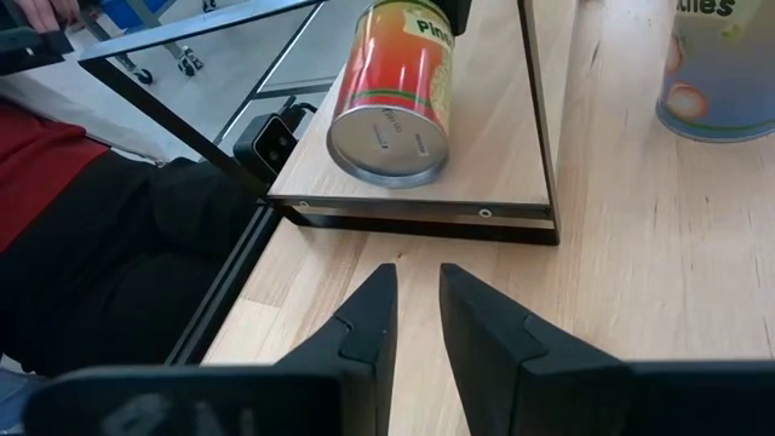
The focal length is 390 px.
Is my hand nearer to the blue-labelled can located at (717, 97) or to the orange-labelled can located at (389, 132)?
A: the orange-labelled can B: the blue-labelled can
A

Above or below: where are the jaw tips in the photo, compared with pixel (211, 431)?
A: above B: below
A

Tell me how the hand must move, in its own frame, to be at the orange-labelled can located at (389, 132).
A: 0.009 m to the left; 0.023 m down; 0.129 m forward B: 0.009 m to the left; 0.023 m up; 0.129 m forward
B

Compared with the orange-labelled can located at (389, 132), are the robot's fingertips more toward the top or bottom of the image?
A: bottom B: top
A

